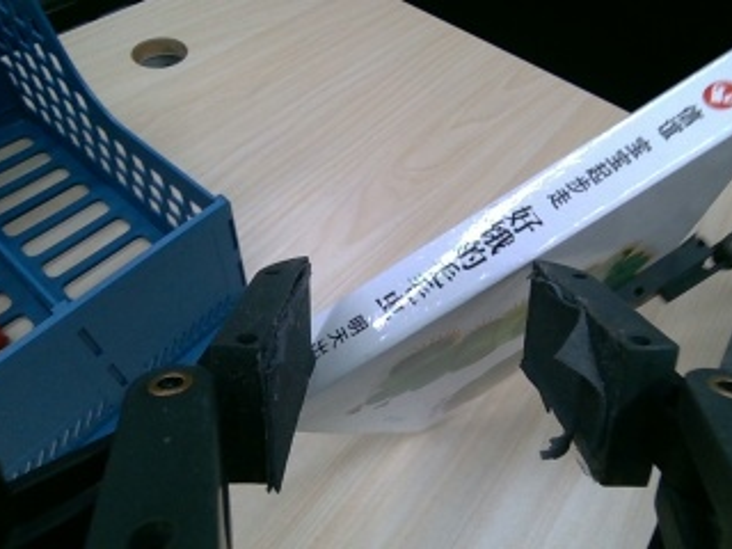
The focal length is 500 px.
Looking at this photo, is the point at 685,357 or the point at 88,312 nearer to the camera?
the point at 88,312

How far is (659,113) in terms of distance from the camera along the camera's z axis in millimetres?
131

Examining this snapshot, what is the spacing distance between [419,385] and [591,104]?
390 mm

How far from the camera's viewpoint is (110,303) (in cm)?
21.4

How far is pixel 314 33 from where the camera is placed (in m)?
0.495

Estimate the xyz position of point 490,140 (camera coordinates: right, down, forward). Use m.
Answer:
(0.106, -0.114, 0.420)

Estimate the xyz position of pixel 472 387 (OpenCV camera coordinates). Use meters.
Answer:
(0.051, 0.054, 0.238)

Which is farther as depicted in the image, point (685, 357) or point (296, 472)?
point (685, 357)

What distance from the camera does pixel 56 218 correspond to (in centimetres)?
33.6

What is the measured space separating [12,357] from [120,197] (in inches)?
7.34

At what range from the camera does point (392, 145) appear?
0.408m

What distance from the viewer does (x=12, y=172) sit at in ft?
1.190

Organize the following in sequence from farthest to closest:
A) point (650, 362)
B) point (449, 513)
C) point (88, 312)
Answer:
point (449, 513)
point (88, 312)
point (650, 362)

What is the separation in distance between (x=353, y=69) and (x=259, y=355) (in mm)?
440

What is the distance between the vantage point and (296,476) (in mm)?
258

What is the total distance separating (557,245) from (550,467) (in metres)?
0.201

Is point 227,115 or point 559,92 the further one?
point 559,92

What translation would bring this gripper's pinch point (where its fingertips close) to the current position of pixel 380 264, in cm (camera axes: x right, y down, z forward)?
(-0.2, -1.4, 22.6)

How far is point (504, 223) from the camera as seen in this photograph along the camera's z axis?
11.5 centimetres

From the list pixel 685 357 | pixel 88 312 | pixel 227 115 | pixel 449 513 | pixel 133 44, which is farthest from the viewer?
pixel 133 44

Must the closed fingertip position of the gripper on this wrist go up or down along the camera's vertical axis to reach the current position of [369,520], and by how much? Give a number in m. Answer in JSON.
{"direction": "down", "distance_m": 0.116}

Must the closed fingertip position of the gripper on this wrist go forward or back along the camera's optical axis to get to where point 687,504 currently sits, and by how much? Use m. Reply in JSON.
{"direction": "back", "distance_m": 0.055}

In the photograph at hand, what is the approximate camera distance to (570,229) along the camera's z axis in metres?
0.119

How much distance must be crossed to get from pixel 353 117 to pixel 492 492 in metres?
0.308

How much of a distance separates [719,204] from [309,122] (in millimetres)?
343

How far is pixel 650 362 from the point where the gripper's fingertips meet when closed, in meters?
0.056

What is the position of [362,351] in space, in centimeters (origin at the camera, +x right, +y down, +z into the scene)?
(-0.1, 1.9, 12.6)
